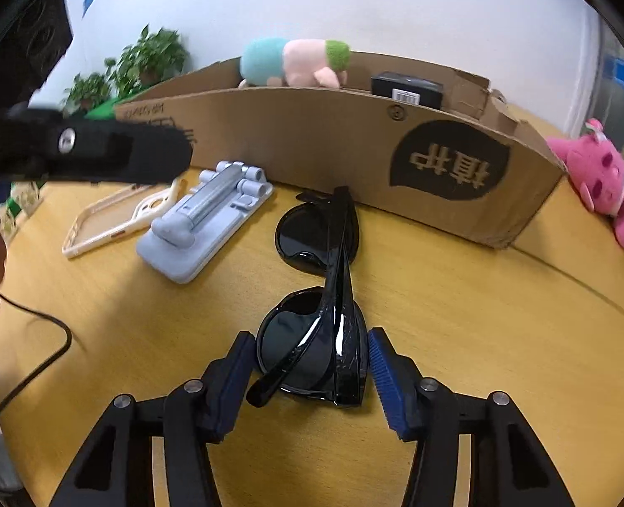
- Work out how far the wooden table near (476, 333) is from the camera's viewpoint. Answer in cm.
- I'd say 12.4 centimeters.
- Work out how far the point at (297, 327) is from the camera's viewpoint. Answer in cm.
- I'd say 12.6 centimeters.
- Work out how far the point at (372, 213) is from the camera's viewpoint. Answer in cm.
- I'd say 18.6 centimeters.
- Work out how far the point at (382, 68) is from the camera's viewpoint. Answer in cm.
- I'd say 36.6 centimeters.
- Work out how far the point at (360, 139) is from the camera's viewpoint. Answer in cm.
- I'd say 14.4 centimeters.
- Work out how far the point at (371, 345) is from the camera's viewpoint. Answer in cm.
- I'd say 10.9 centimeters.
